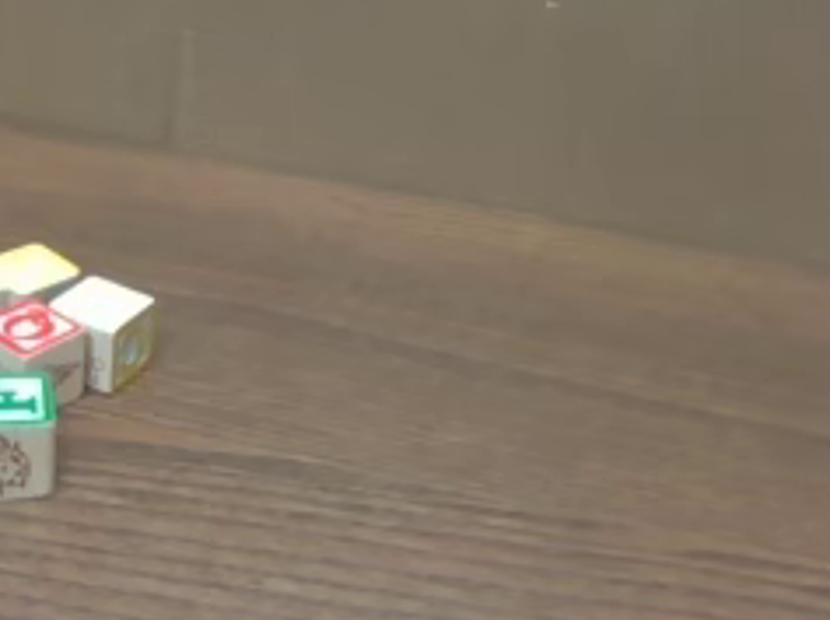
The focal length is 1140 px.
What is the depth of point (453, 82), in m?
0.63
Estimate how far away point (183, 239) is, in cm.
57.1
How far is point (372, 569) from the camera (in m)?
0.37
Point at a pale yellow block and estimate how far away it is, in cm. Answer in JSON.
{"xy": [29, 267], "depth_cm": 46.2}
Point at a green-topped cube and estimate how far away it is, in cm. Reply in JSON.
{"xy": [8, 425], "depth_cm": 37.0}
